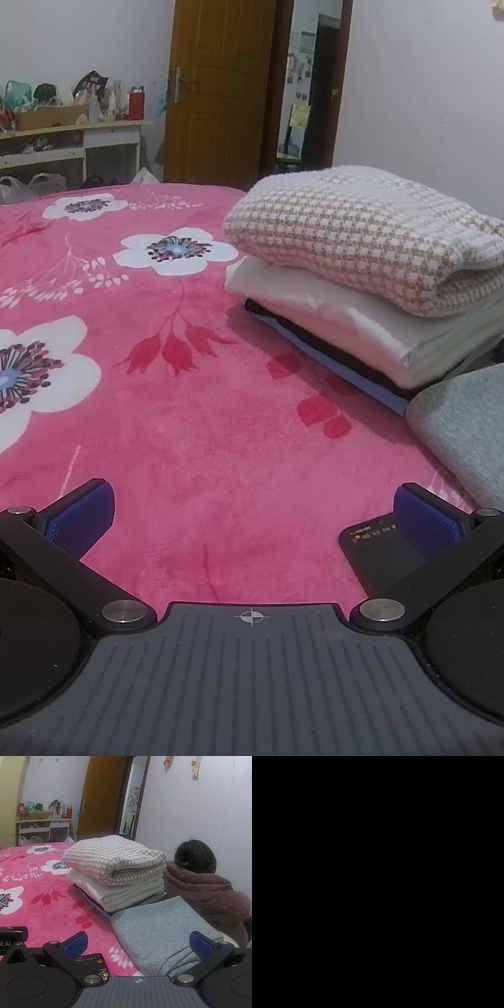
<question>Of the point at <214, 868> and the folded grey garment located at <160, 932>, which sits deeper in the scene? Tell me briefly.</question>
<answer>That would be the point at <214, 868>.</answer>
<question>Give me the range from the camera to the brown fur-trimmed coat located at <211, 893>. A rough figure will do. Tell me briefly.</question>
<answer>I'd estimate 44 cm.</answer>
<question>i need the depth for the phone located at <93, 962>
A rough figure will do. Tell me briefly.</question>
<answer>30 cm or so.</answer>
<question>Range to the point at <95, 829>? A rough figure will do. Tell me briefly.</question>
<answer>240 cm, roughly.</answer>
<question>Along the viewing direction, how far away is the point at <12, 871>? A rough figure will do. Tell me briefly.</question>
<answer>Roughly 66 cm.</answer>
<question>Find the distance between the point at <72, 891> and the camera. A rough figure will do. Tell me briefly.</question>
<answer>About 59 cm.</answer>
